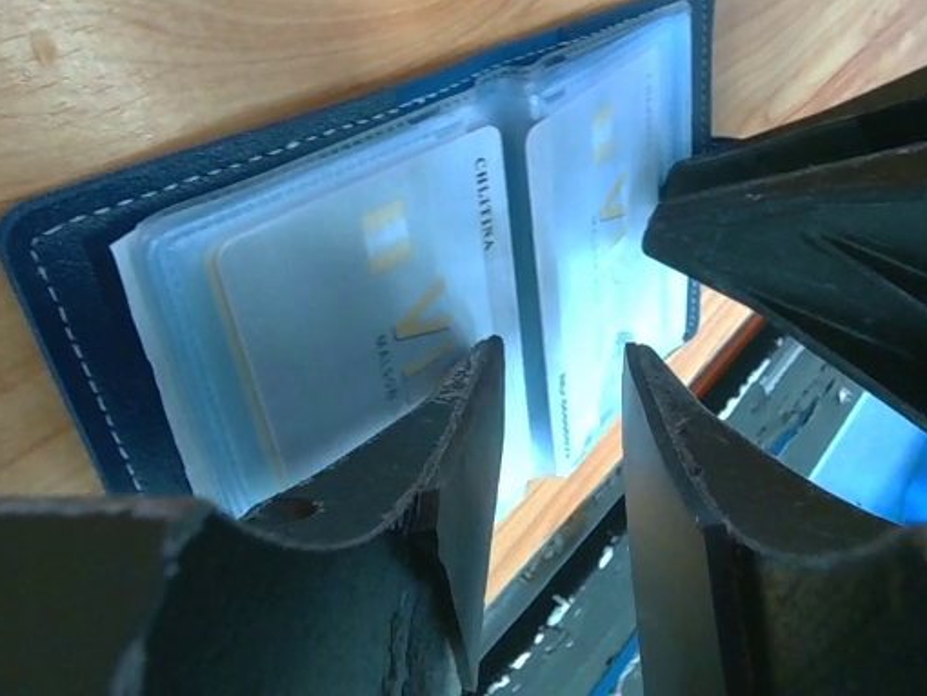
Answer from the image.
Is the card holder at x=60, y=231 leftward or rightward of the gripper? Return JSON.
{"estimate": "left"}
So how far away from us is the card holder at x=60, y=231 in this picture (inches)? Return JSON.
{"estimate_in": 3.7}
